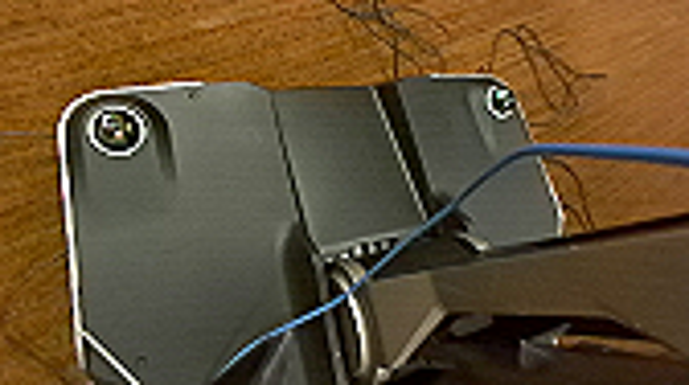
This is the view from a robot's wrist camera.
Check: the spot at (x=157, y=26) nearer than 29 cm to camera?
no

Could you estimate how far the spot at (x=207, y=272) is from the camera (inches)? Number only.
15.3

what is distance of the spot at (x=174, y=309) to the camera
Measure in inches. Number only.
14.7

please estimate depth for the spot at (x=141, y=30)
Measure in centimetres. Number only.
72.4

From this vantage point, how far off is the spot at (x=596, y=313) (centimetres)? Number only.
16.0

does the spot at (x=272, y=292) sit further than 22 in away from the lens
no

